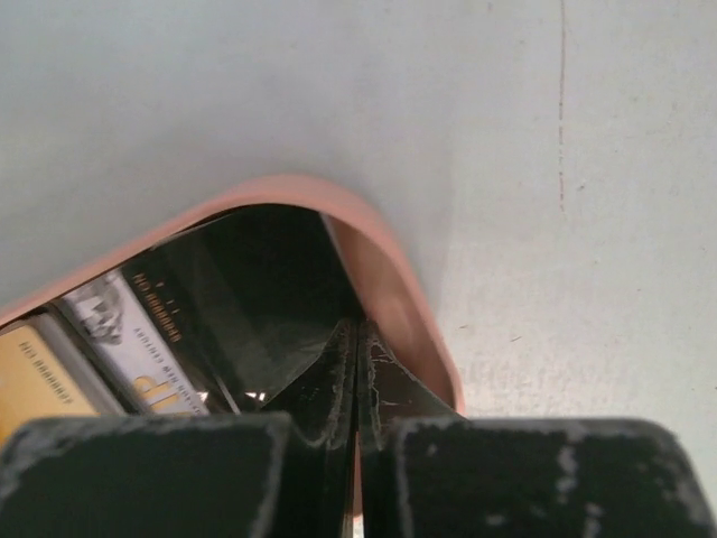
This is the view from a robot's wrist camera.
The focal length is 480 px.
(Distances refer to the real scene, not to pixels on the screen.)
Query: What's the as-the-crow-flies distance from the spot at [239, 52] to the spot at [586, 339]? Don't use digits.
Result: one hundred forty-nine millimetres
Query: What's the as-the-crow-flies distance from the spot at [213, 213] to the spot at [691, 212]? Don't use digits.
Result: one hundred fifty-two millimetres
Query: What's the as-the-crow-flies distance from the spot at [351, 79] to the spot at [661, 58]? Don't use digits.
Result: ninety-one millimetres
